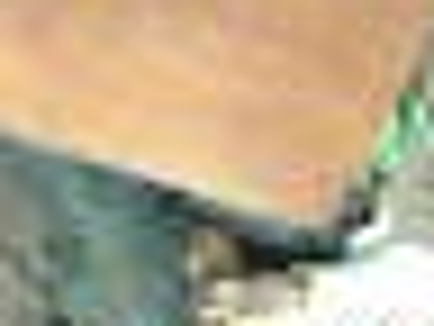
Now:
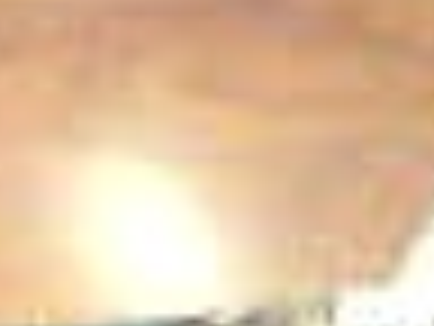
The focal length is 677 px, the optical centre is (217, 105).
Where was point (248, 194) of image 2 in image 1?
[204, 110]
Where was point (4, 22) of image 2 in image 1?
out of view
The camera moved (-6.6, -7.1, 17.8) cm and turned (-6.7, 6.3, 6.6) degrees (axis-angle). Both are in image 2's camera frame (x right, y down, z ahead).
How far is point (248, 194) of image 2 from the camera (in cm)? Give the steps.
Same point in image 1: (204, 110)
Lens distortion: small
Corrected for the turn = (204, 110) rotated by (6.7, -6.3, -6.6) degrees = (125, 36)
Disparity in y = 36 - 194 = -158 px
Pixels from centre = 36 - 105 = -69 px
Depth = (focal length * move down - pixels from centre * move ahead) / disparity = (677 * (-7.1) - (-69) * 17.8) / (-158) = (-4806.7 - (-1228.2)) / (-158) = -3578.5 / (-158) = 22.6 cm
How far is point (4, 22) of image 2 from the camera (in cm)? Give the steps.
Same point in image 1: out of view, so can't triangulate
Depth by eye ~ 14.2 cm
